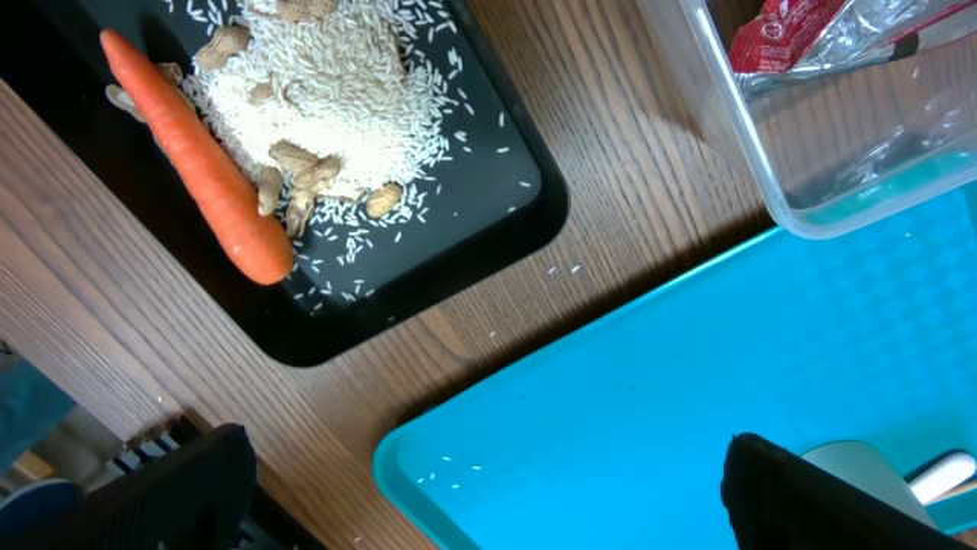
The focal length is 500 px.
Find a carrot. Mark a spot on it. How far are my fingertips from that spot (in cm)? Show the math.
Where the fingertips would meet: pixel (485, 451), depth ≈ 9.5 cm
Carrot: pixel (252, 237), depth ≈ 25.6 cm
Forward = object depth - fingertip depth = 25.6 - 9.5 = 16.1 cm
Right of the fingertips ≈ -12.2 cm
Down from the fingertips ≈ -5.4 cm
Straight-line distance = √(forward² + right² + down²) = √(16.1² + (-12.2)² + (-5.4)²) = 20.9 cm
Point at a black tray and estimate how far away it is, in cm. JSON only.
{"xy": [493, 219], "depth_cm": 27.8}
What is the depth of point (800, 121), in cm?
25.2
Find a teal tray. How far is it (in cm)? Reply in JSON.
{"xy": [802, 344], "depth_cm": 31.1}
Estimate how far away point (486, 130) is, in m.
0.256
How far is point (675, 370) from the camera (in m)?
0.322
